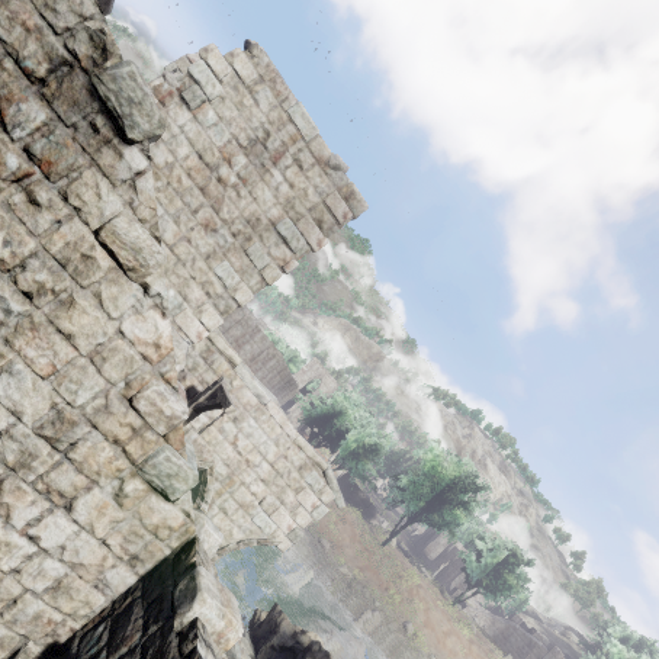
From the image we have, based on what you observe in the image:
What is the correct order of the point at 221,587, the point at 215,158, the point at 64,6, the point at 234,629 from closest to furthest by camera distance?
the point at 64,6
the point at 234,629
the point at 221,587
the point at 215,158

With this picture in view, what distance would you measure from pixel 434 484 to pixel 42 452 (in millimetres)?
45317

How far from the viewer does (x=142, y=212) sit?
5011 mm

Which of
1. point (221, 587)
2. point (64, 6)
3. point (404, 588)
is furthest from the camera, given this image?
point (404, 588)

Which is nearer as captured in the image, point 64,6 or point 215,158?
point 64,6

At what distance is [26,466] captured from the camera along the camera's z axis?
16.7 feet

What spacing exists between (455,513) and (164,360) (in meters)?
48.0

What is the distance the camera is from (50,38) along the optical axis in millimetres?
4383

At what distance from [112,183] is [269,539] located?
399 inches

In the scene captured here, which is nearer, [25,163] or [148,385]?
[25,163]

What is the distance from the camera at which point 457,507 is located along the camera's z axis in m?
43.6

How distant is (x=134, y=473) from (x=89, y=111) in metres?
4.10

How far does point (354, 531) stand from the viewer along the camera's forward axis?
43568mm

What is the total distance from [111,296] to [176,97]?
620 centimetres

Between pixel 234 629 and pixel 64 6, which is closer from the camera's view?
pixel 64 6

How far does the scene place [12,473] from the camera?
16.5 ft

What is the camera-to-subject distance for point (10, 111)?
437 centimetres

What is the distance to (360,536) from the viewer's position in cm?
4343

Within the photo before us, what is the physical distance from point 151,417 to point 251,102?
7.34 m

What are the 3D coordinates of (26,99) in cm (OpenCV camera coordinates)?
(-293, -221, 440)

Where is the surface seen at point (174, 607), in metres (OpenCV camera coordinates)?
(-1.75, 3.12, 5.07)

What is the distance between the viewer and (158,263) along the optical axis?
5.14 m

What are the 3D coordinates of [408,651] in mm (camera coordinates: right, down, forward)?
(6385, 26449, 37922)
